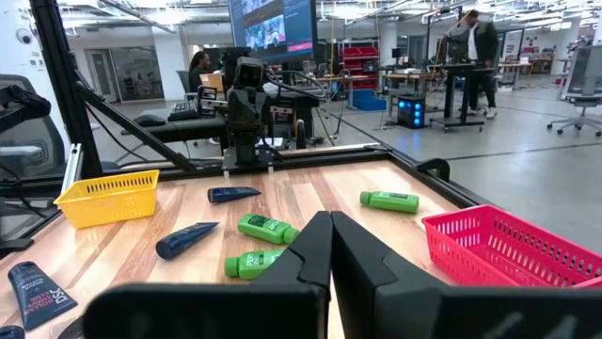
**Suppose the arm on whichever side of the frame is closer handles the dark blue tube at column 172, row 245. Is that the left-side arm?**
yes

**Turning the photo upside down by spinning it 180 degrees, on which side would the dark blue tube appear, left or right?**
right

